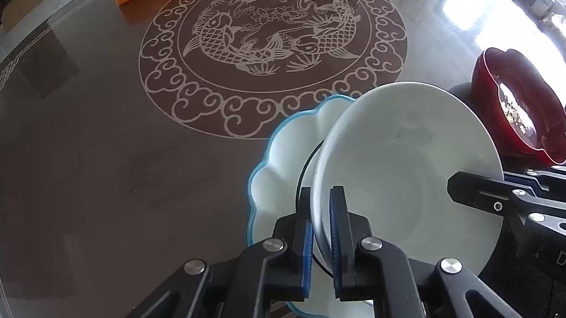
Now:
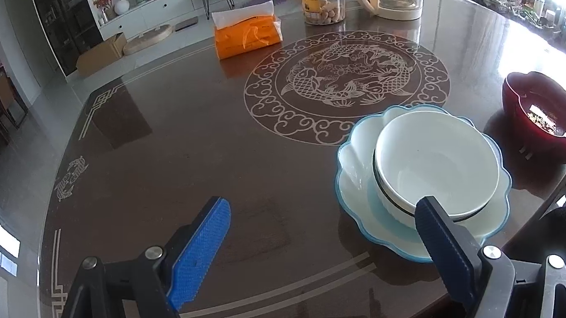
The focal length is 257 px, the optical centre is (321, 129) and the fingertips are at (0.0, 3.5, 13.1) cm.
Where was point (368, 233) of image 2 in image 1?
[297, 309]
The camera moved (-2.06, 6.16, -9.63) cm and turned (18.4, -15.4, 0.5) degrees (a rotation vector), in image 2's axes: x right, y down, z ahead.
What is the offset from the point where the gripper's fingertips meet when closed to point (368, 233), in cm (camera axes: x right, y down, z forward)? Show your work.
Match in image 1: (297, 309)
Lens distortion: too large to triangulate
Estimated depth ≈ 18.1 cm
Right of the camera ≈ 3.5 cm
Down from the camera ≈ 7.9 cm
Offset = (right, down, depth) - fingertips = (3.5, 7.9, 18.1) - (0.0, 3.5, 13.1) = (3.5, 4.4, 5.0) cm
Between the fingers? no
